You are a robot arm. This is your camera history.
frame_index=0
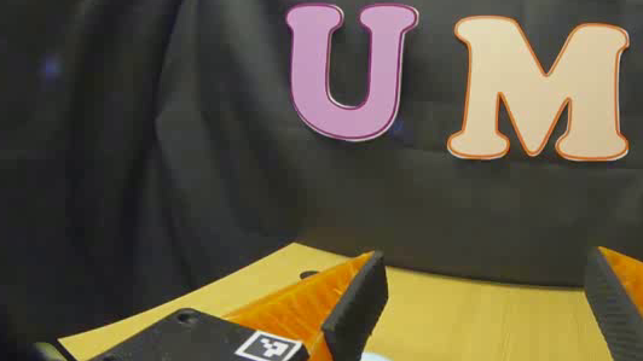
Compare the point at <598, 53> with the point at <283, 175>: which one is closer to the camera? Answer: Closer: the point at <598, 53>
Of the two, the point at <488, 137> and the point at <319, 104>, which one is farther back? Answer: That's the point at <319, 104>.
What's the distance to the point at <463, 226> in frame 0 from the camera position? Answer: The point at <463, 226> in frame 0 sits about 27.9 inches away.
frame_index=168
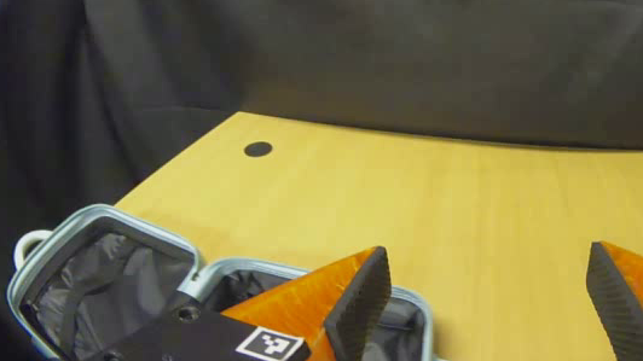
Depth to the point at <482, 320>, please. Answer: Roughly 14.0 inches.
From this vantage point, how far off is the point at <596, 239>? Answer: Around 15.7 inches.
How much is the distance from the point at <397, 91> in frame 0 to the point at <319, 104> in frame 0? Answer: About 6.4 inches apart.
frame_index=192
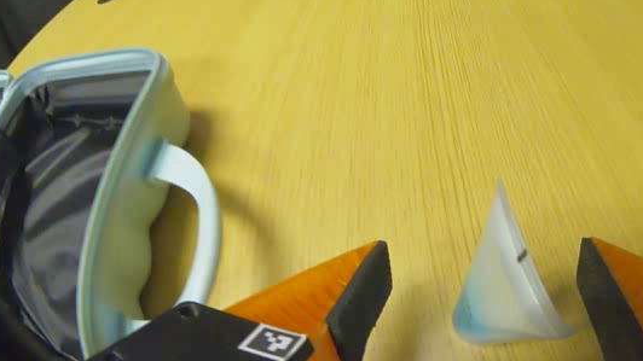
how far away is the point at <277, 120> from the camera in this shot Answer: 12.0 inches.
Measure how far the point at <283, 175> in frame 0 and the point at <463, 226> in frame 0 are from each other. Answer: I'd say 15.7 inches.
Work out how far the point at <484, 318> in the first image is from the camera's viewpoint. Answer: Approximately 24.5 inches.
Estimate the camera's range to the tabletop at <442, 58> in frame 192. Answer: I'd estimate 12.3 inches.
